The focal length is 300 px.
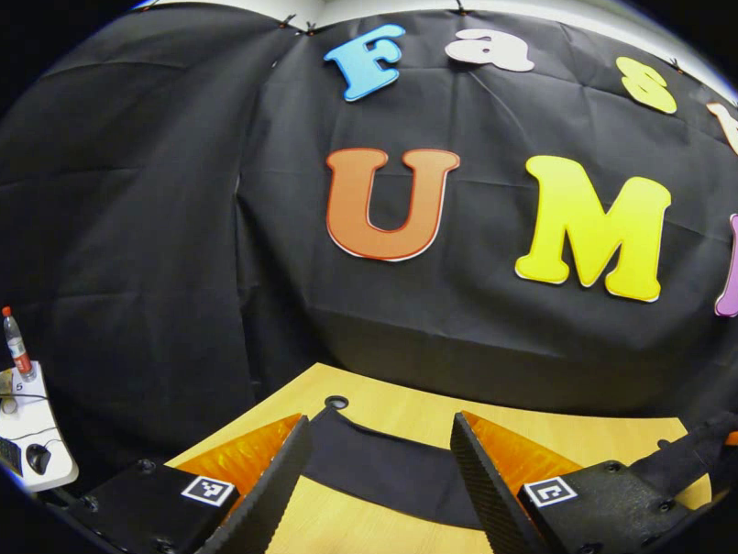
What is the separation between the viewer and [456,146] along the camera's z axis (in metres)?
0.55

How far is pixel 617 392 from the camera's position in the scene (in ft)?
1.45

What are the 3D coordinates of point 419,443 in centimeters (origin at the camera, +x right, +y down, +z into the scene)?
(8.4, 33.0, 43.1)

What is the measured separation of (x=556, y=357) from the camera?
0.49 meters

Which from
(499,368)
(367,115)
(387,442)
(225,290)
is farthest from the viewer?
(225,290)

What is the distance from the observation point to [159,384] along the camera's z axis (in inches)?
24.54

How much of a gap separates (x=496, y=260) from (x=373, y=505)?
525 millimetres

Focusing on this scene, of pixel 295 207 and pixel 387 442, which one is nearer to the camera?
pixel 387 442

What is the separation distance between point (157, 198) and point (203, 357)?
50.6 centimetres

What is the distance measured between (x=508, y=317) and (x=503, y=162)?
356 millimetres

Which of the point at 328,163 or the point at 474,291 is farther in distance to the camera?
the point at 328,163

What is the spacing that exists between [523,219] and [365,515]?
62.0 centimetres

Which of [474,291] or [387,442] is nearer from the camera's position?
[387,442]

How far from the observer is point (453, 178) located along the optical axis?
21.97 inches

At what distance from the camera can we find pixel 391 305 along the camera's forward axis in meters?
0.63

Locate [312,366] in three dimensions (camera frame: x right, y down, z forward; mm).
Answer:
(-152, 262, 724)

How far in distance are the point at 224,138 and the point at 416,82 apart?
52.9cm

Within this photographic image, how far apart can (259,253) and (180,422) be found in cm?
64.0

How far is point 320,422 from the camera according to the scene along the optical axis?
47.4 cm

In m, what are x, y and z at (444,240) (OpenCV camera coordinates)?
(0.150, -0.085, 0.574)

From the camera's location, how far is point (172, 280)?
0.65 m

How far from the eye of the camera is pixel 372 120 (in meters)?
0.63

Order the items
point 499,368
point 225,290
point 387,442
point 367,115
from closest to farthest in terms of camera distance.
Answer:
point 387,442, point 499,368, point 367,115, point 225,290
